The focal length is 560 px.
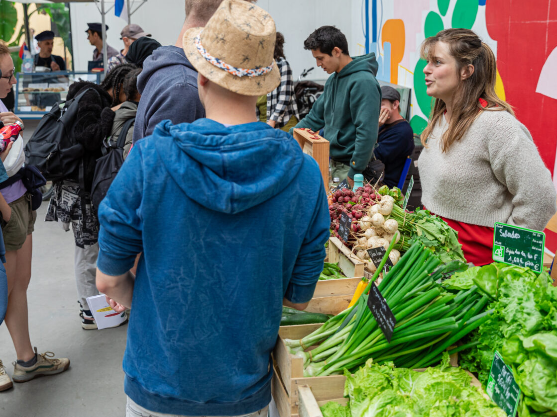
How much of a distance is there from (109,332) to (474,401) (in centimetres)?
319

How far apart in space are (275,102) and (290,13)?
5436mm

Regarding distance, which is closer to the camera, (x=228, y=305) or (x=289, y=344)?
(x=228, y=305)

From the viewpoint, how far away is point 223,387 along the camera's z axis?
149cm

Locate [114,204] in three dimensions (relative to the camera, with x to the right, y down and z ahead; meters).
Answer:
(-0.40, -0.01, 1.33)

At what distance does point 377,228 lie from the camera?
2766 millimetres

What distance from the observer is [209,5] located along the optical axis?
2152 millimetres

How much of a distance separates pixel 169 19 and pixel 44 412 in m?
9.76

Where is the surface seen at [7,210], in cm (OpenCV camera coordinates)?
(-138, 1, 278)

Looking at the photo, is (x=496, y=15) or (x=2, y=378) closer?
(x=2, y=378)

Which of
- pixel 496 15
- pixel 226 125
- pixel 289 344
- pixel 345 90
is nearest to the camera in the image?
pixel 226 125

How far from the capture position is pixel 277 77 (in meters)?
1.48

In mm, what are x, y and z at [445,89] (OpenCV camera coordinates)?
(738, -529, 2491)

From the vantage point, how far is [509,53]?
540 centimetres

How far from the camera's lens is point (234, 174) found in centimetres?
127

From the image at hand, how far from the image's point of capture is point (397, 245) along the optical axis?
2.73 m

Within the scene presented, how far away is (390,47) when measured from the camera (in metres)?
8.97

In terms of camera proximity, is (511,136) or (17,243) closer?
(511,136)

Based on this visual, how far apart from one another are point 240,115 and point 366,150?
2.89 meters

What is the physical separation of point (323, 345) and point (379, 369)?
0.27m

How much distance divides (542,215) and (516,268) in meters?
0.59

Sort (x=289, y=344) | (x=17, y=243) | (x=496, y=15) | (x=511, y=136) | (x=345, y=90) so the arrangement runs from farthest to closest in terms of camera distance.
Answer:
1. (x=496, y=15)
2. (x=345, y=90)
3. (x=17, y=243)
4. (x=511, y=136)
5. (x=289, y=344)

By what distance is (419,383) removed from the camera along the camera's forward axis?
1.59 meters
